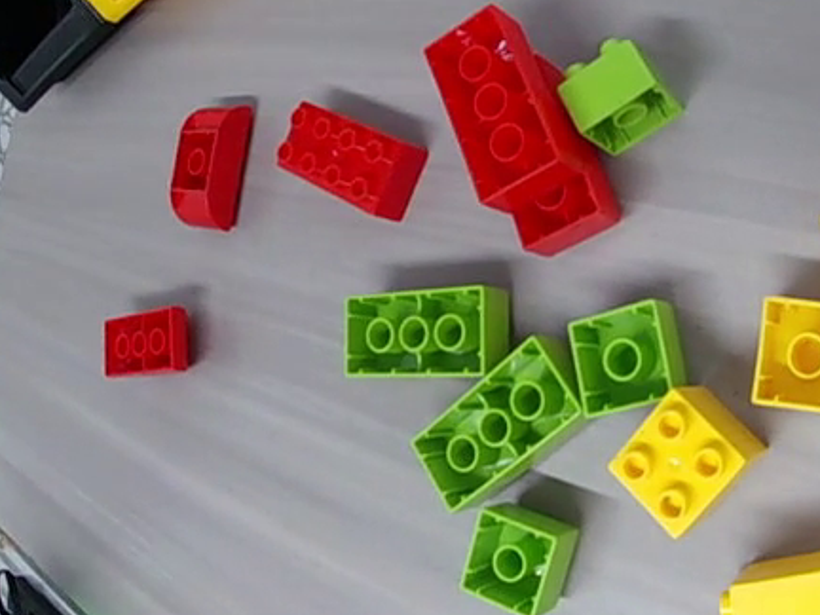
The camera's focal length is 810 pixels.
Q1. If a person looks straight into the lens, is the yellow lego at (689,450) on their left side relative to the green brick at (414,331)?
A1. Yes

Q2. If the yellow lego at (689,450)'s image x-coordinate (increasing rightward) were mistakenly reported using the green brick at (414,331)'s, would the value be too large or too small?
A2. Too small

